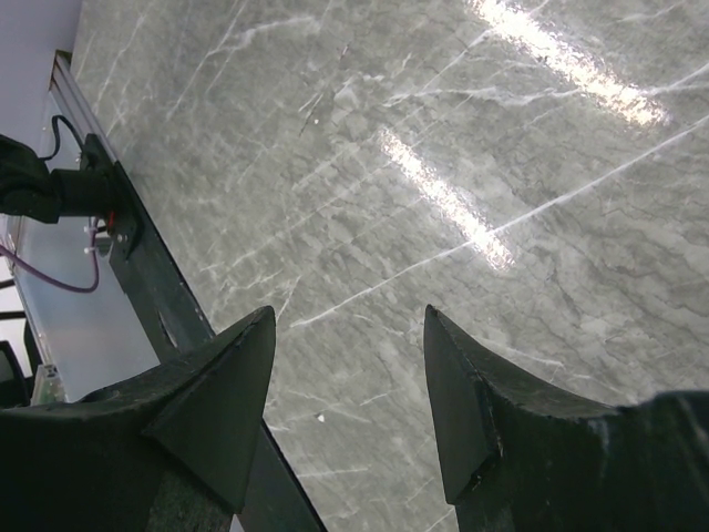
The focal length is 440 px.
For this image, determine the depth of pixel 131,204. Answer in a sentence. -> From where the picture was taken, pixel 131,204 is about 0.555 m away.
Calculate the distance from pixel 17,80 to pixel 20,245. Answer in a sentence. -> distance from pixel 17,80 to pixel 20,245 is roughly 0.405 m
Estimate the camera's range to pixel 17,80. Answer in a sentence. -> In this image, the depth of pixel 17,80 is roughly 0.699 m.
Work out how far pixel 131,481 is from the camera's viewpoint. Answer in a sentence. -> The camera sees pixel 131,481 at a depth of 0.061 m.
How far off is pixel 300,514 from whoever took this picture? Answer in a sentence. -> The distance between the lens and pixel 300,514 is 0.397 m.
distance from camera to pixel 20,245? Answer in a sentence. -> Pixel 20,245 sits 0.946 m from the camera.
